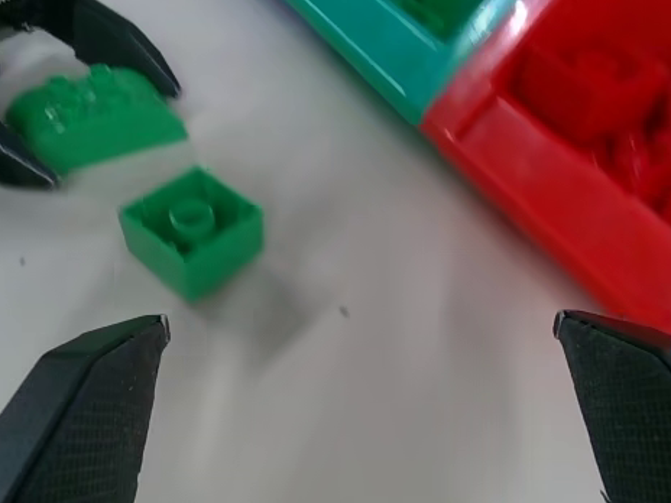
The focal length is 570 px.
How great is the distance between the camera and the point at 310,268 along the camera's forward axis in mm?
201

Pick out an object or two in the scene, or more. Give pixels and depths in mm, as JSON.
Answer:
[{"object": "small block", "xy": [190, 229], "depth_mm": 171}]

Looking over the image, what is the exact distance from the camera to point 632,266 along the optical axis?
0.162 meters

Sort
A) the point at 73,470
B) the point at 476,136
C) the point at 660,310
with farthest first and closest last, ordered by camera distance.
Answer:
the point at 476,136 > the point at 660,310 > the point at 73,470

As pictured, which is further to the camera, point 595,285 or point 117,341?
point 595,285

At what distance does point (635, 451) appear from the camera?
77mm

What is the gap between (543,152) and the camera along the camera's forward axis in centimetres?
18.5

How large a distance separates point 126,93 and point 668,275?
0.194m

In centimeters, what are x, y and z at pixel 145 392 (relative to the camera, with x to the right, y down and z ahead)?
(-3.1, 2.3, 9.1)

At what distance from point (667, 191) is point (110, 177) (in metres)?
0.196

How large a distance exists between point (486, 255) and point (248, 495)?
12.0cm

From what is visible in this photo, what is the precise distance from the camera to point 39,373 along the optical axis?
0.234ft

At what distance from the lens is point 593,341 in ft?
0.297

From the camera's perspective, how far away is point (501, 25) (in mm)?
197

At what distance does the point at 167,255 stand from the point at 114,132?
7.6 centimetres

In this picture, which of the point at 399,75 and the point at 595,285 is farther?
the point at 399,75

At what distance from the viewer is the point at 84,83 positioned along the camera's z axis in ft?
0.715

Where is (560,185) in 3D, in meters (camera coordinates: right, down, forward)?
(0.070, -0.020, 0.179)
